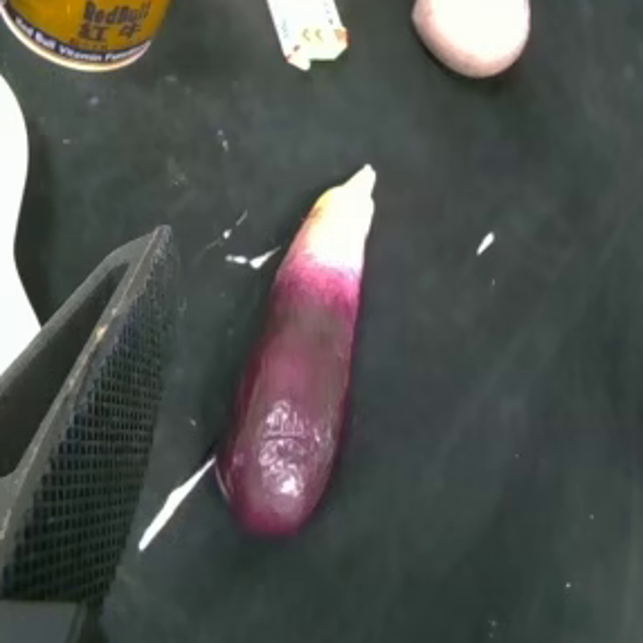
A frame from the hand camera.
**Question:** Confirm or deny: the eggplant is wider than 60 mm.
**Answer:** nope

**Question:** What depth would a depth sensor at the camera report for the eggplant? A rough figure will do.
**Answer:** 259 mm

